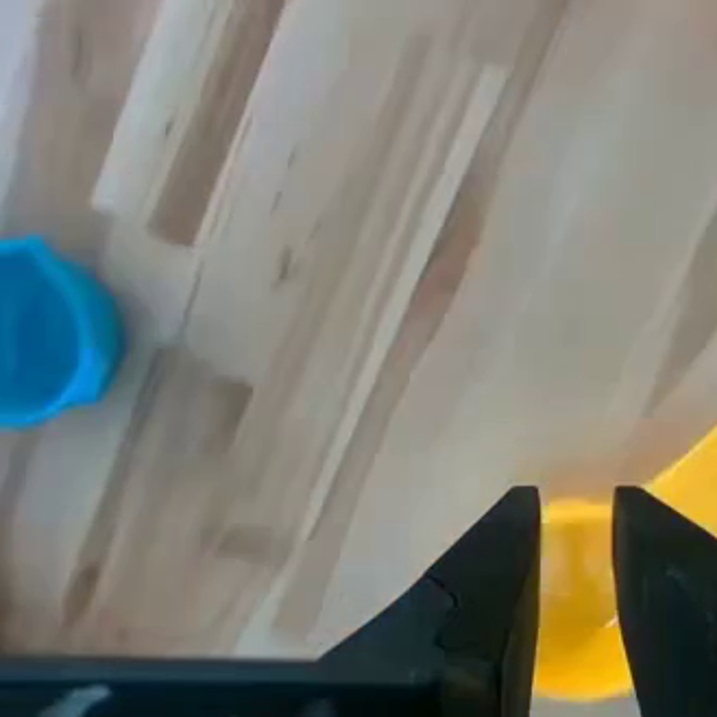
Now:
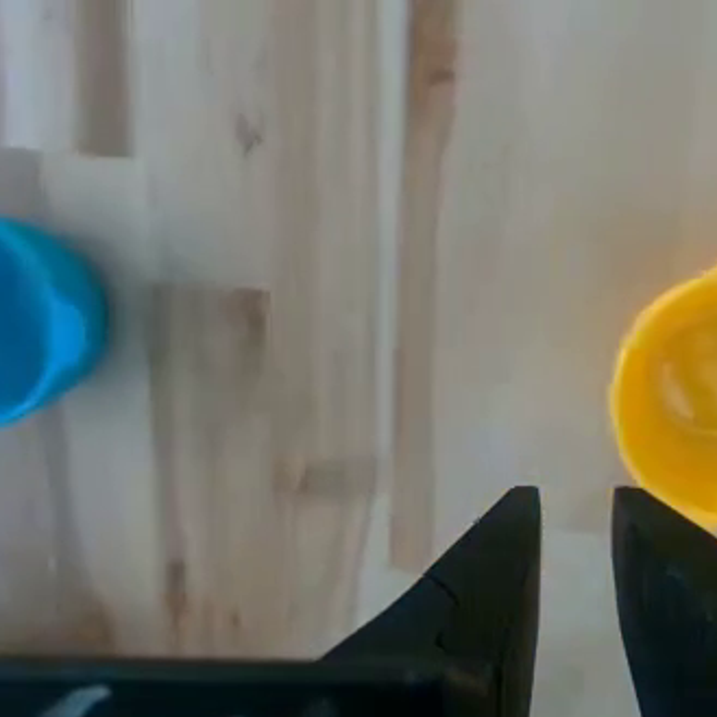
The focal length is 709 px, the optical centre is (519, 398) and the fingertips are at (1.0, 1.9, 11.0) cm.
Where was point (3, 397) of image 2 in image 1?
[12, 408]
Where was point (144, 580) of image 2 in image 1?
[57, 581]
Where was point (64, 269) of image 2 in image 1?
[102, 324]
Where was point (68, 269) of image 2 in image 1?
[104, 324]
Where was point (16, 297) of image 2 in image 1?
[54, 335]
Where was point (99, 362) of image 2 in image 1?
[95, 400]
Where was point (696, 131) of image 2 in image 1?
[615, 393]
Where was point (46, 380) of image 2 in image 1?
[55, 406]
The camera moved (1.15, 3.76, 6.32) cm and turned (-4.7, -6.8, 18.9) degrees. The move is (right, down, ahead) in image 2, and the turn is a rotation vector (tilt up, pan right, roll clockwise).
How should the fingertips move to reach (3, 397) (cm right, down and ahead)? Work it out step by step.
In image 1: (12, 408)
Lens distortion: small
Corrected for the turn = (12, 408) rotated by (4.7, 6.8, -18.9) degrees = (150, 490)
Shift in x = 150 - 3 = 147 px
Pixels from centre = 150 - 519 = -369 px
Depth = (focal length · move right - pixels from centre · move ahead) / shift = (709 · 1.15 - (-369) · 6.32) / 147 = (815.35 - (-2332.08)) / 147 = 3147.43 / 147 = 21.4 cm
Right of the camera ≈ -15.8 cm
Down from the camera ≈ 0.0 cm
From the fingertips = (right, down, depth) - fingertips = (-15.8, 0.0, 21.4) - (1.0, 1.9, 11.0) = (-16.8, -1.9, 10.4) cm
If I closed now, would that point be between the fingertips? no
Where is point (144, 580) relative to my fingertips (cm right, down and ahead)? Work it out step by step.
In image 1: (57, 581)
Lens distortion: small
Corrected for the turn = (57, 581) rotated by (4.7, 6.8, -18.9) degrees = (243, 626)
Shift in x = 243 - 144 = 99 px
Pixels from centre = 243 - 519 = -276 px
Depth = (focal length · move right - pixels from centre · move ahead) / shift = (709 · 1.15 - (-276) · 6.32) / 99 = (815.35 - (-1744.32)) / 99 = 2559.67 / 99 = 25.9 cm
Right of the camera = (x - centre x) · depth / focal length = (144 - 519) · 25.9 / 709 = -13.7 cm
Down from the camera = (y - centre y) · depth / focal length = (580 - 398) · 25.9 / 709 = 6.6 cm
From the fingertips = (right, down, depth) - fingertips = (-13.7, 6.6, 25.9) - (1.0, 1.9, 11.0) = (-14.7, 4.7, 14.9) cm
If I closed now, would that point be between the fingertips? no
